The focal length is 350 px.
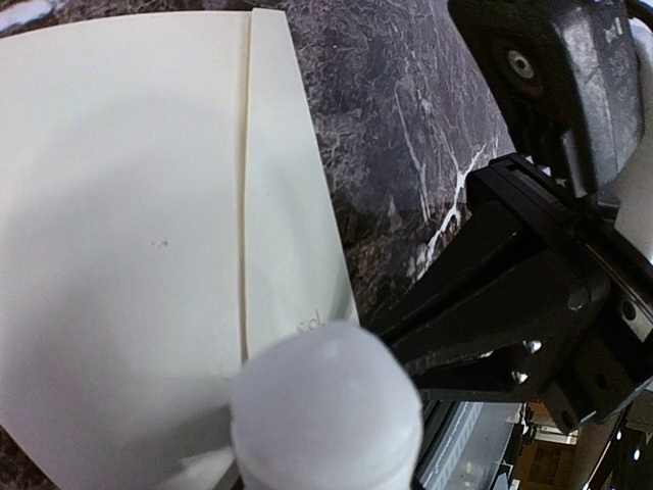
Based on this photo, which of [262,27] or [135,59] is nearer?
[135,59]

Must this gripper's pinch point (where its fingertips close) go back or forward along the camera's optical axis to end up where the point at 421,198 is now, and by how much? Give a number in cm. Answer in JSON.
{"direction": "forward", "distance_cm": 8.4}

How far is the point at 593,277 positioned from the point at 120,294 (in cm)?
11.7

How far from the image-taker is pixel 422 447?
0.196 m

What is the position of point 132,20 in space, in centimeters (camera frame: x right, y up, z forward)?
(-4.2, 5.1, 6.1)

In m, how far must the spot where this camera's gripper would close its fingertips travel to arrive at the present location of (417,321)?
0.043

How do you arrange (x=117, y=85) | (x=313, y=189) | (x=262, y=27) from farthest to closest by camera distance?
1. (x=313, y=189)
2. (x=262, y=27)
3. (x=117, y=85)

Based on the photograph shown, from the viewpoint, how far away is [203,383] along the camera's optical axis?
3.08 inches

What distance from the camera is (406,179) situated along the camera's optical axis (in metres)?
0.162

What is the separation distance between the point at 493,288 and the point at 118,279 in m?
0.094

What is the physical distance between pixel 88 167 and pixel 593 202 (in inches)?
5.45

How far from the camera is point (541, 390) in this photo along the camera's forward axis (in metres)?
0.106

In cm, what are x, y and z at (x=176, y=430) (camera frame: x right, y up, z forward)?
(-3.4, -4.4, 7.2)

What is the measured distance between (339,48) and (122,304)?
116 millimetres

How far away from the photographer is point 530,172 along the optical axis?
0.115m

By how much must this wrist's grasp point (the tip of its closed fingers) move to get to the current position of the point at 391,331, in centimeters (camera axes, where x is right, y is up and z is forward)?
(2.0, 2.8, 1.0)

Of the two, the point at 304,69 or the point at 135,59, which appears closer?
the point at 135,59

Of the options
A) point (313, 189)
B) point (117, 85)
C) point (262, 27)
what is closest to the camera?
point (117, 85)

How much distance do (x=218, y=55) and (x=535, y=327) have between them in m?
0.110

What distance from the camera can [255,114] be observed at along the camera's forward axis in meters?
0.089

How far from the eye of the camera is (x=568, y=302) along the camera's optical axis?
7.5cm

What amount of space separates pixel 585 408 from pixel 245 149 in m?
0.137

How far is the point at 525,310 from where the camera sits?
8.1cm

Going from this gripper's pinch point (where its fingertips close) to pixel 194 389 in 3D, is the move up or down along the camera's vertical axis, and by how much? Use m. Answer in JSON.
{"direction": "up", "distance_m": 0.020}

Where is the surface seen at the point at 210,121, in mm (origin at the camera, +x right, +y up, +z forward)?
(-26, 30, 79)

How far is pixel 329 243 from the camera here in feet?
0.375
